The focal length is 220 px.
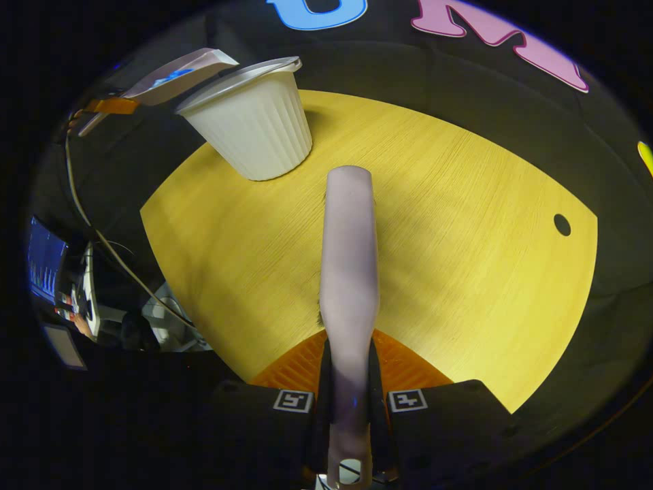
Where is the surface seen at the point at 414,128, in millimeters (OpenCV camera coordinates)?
(190, -301, 395)

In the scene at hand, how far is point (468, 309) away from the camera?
24.5 centimetres

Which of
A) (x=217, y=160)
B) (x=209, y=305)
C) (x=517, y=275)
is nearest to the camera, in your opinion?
(x=517, y=275)

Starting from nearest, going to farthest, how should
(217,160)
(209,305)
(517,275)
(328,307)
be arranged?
(328,307) → (517,275) → (209,305) → (217,160)

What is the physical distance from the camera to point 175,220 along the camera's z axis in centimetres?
42.7

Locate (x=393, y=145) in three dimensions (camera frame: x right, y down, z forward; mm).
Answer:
(131, -230, 383)

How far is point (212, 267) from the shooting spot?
0.356 metres

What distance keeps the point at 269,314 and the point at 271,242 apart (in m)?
0.130

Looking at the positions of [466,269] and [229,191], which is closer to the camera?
[466,269]

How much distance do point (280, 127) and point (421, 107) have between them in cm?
36.9

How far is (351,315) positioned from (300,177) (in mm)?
341

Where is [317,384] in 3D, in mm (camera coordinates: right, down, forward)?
(-6, 72, 80)

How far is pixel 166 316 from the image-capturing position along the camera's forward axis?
3.525 feet

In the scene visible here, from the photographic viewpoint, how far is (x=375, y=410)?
2.34 inches

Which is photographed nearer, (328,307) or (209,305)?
(328,307)

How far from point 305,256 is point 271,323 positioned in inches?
4.99

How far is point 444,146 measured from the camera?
0.359m

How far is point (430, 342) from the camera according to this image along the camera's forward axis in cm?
24.2

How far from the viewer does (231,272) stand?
13.51 inches

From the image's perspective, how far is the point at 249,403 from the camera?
0.058 m

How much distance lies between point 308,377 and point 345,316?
43mm

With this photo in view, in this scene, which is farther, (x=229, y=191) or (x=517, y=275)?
(x=229, y=191)

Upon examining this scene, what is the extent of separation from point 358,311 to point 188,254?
0.399 m
